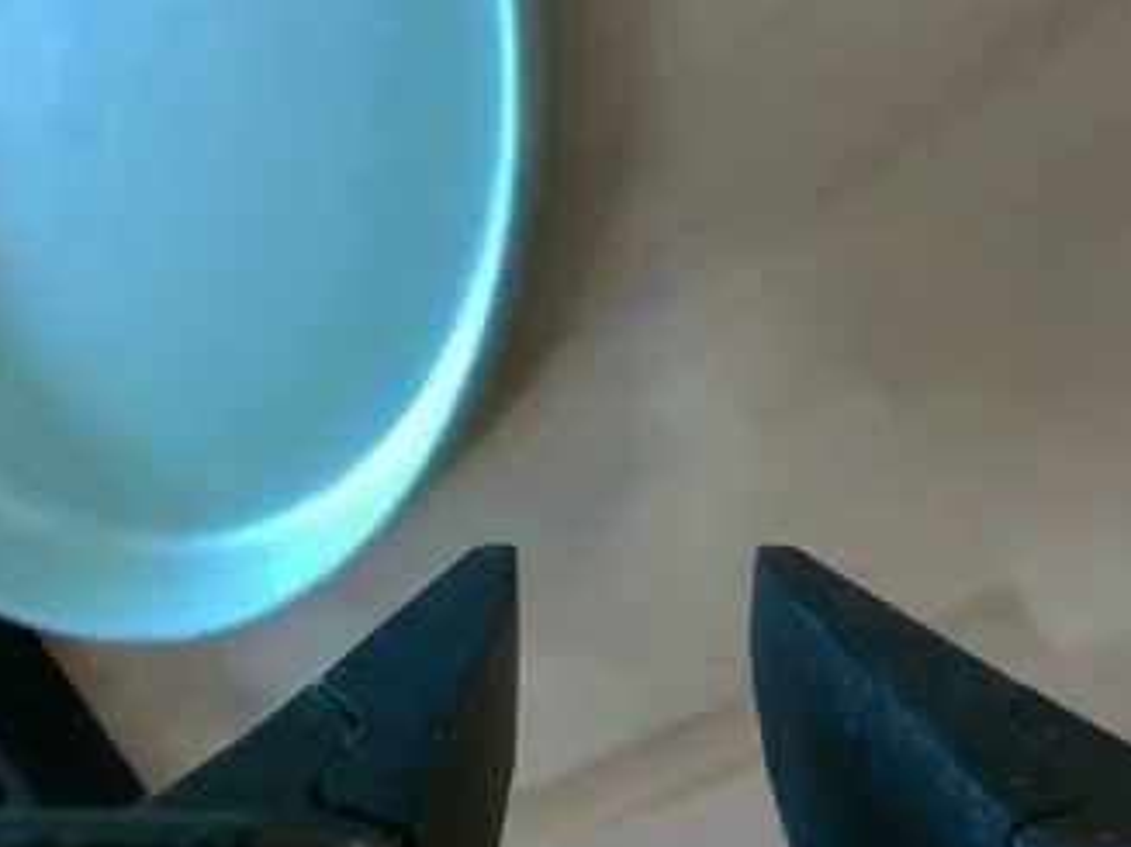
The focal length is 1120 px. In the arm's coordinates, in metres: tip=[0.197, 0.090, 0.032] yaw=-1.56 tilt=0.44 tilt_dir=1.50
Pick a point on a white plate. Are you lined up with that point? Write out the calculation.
White plate: at (50, 43)
Going straight down, the gripper lands at: (769, 450)
Error right in the picture ≈ -0.115 m
Error up in the picture ≈ 0.051 m
Picture right, in the arm's axes = (cos(yaw), sin(yaw)) = (cos(-1.56), sin(-1.56)) = (0.011, -1.000)
Picture up, in the arm's axes = (-sin(yaw), cos(yaw)) = (1.000, 0.011)
Move = error right · picture right + error up · picture up = -0.115 · (0.011, -1.000) + 0.051 · (1.000, 0.011) = (0.050, 0.116) m
New position = tip + move = (0.197, 0.090) + (0.050, 0.116) = (0.247, 0.206) m
Distance to move = √(0.050² + 0.116²) = 0.126 m
Lined up (within 0.02 m)? 0.126 ≥ 0.02, so no
